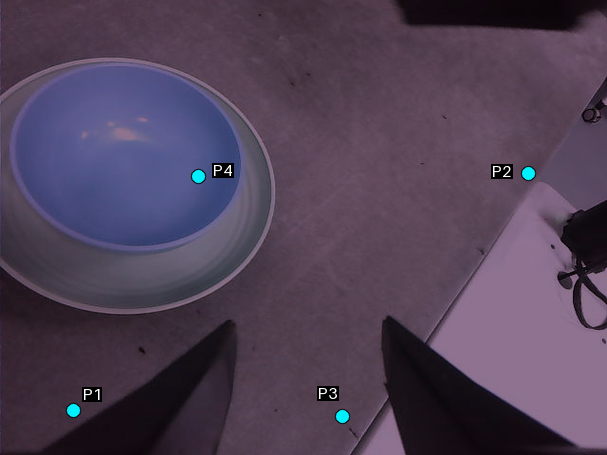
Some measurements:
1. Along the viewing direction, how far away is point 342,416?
315 mm
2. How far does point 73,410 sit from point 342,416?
177 mm
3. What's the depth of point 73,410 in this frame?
256 mm
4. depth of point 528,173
508 mm
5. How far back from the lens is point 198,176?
305 mm
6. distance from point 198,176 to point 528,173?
393 mm
